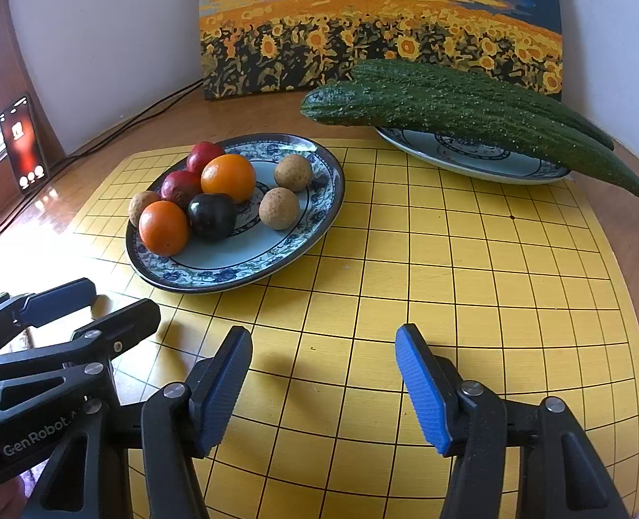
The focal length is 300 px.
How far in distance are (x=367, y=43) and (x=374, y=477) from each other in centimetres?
39.4

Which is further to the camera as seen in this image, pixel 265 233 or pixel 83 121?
pixel 83 121

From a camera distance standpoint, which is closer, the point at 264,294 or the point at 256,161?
the point at 264,294

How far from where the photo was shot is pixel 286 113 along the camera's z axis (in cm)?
29.5

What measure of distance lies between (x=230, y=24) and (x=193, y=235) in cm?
32.1

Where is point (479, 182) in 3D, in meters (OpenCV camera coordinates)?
(0.115, -0.055, 0.188)

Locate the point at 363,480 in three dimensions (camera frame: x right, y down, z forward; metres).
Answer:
(0.016, 0.084, 0.090)

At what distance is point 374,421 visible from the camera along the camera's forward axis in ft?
0.345

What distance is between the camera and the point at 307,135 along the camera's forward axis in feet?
0.834

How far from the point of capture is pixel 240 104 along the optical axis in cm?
33.2

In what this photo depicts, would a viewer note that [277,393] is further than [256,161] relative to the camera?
No

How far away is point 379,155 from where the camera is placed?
21.7 cm

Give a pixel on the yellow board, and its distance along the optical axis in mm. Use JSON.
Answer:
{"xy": [422, 316], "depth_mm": 132}

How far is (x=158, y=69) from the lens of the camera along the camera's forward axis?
1.207 ft

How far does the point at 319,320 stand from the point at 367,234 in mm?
58

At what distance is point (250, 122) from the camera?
11.47 inches

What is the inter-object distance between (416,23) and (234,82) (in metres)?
0.247

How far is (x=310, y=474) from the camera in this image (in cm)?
9.4
